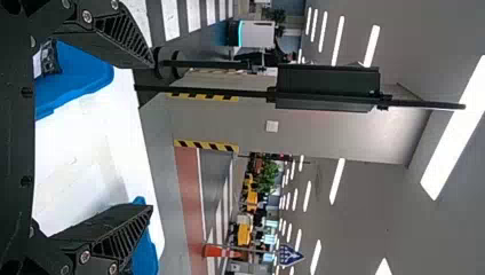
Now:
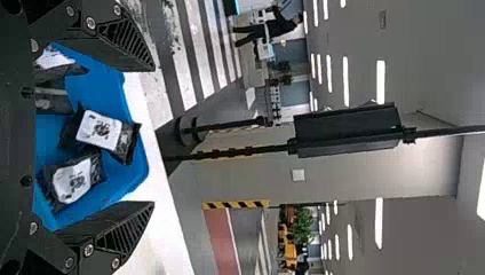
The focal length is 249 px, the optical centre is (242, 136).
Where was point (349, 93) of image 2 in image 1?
[337, 55]
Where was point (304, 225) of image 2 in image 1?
[269, 177]
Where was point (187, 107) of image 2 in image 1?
[168, 37]
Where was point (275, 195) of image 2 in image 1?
[245, 142]
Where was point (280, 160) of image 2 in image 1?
[257, 109]
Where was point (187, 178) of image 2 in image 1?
[160, 112]
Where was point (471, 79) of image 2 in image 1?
[455, 59]
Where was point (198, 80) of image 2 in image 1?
[184, 10]
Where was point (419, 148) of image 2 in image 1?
[389, 117]
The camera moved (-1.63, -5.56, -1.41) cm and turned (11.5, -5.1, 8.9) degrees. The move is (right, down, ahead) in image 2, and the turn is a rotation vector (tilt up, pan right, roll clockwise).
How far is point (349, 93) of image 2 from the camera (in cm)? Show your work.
Same point in image 1: (337, 55)
Lens distortion: small
Without the rotation = (337, 55) rotated by (-11.5, 5.1, -8.9) degrees = (348, 91)
Disparity in y = 91 - 93 = -2 px, too small to triangulate
Depth: about 626.3 cm
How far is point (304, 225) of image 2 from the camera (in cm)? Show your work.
Same point in image 1: (269, 177)
Lens distortion: small
Without the rotation = (269, 177) rotated by (-11.5, 5.1, -8.9) degrees = (304, 225)
Disparity in x = 304 - 304 = 0 px, too small to triangulate
Depth: about 1097.7 cm
